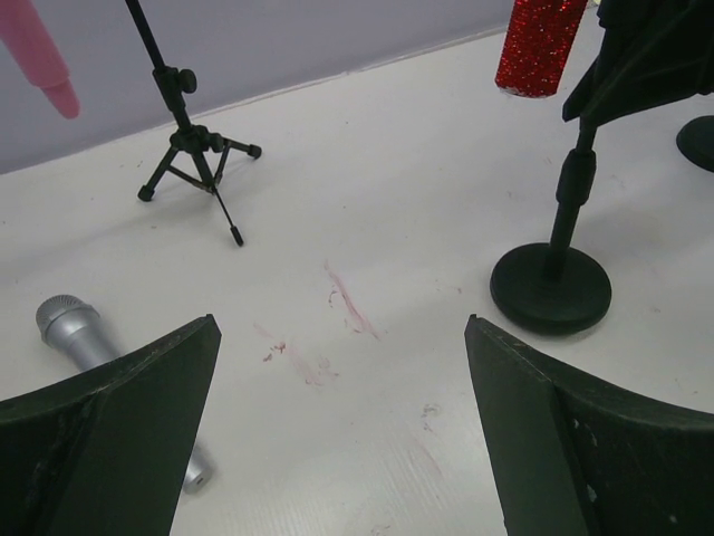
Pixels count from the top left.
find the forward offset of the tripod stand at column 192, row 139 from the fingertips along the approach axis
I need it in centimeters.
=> roughly 32.6 centimeters
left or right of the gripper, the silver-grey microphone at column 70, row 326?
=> left
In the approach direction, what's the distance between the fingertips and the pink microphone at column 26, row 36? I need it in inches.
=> roughly 10.7 inches
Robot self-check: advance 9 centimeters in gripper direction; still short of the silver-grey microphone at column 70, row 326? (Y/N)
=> Y
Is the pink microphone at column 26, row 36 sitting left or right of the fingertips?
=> left
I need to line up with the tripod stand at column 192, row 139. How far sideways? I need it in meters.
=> 0.172 meters to the left
